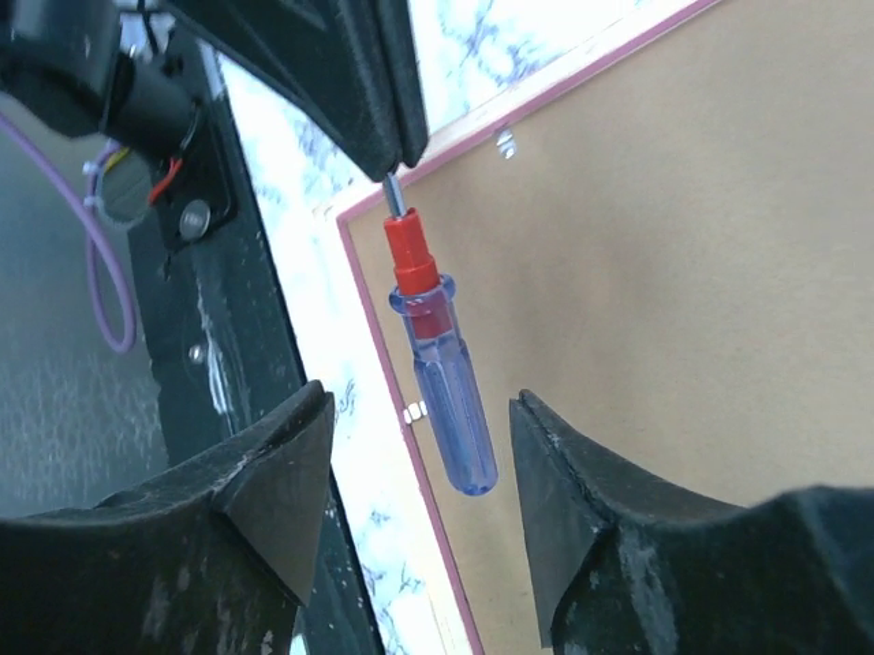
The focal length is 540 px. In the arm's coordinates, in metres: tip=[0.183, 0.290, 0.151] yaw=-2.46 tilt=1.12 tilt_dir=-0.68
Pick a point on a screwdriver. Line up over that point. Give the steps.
Screwdriver: at (424, 294)
Going straight down, the gripper lands at: (453, 406)
Gap right in the image ≈ 0.001 m
Gap up in the image ≈ 0.030 m
Image right, in the arm's axes = (cos(yaw), sin(yaw)) = (cos(-2.46), sin(-2.46)) = (-0.777, -0.630)
Image up, in the arm's axes = (-sin(yaw), cos(yaw)) = (0.630, -0.777)
Move = gap right × image right + gap up × image up = 0.001 × (-0.777, -0.630) + 0.030 × (0.630, -0.777) = (0.018, -0.024) m
Goal = tip + move = (0.183, 0.290) + (0.018, -0.024) = (0.201, 0.266) m
Length of the move = √(0.018² + (-0.024)²) = 0.030 m
Lined up to begin with (within 0.02 m)? 0.030 ≥ 0.02, so no
